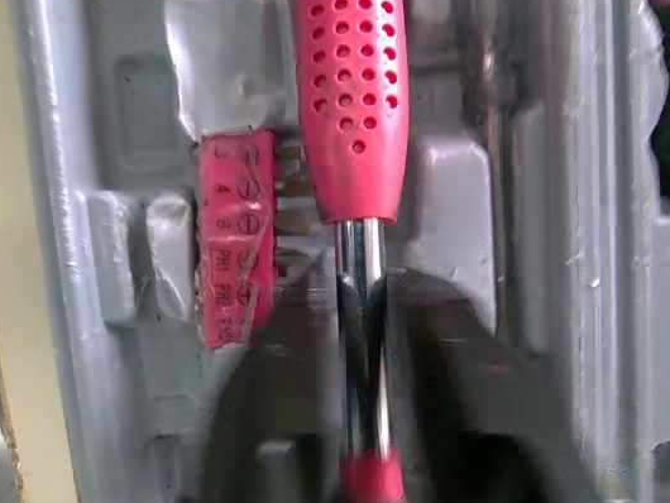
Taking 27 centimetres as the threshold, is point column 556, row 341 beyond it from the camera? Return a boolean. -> false
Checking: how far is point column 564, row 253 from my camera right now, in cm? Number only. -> 10.8
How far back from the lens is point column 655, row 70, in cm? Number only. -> 10.7
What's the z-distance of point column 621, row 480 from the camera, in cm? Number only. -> 11.4
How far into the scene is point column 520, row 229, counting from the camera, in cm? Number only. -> 11.3
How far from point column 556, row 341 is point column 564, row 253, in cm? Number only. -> 2.0
